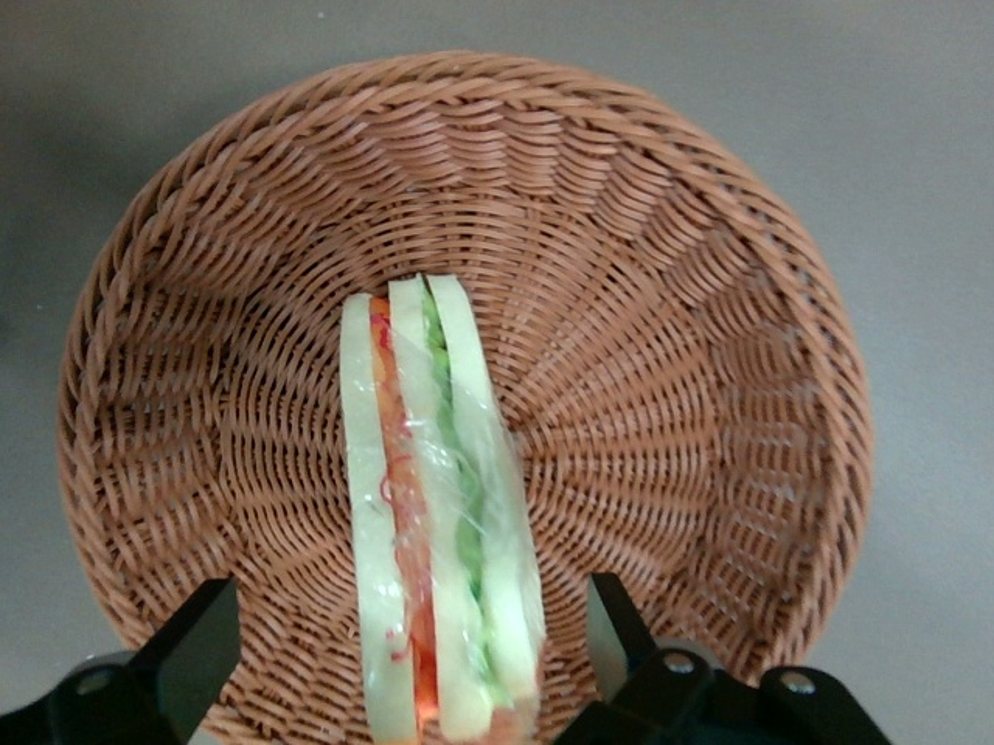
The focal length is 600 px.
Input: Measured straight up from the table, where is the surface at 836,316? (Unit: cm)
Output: 5.8
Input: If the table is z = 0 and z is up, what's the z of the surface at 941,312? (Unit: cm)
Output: 0.0
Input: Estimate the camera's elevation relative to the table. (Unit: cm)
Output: 25.9
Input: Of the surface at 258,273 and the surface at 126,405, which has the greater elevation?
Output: surface at 126,405
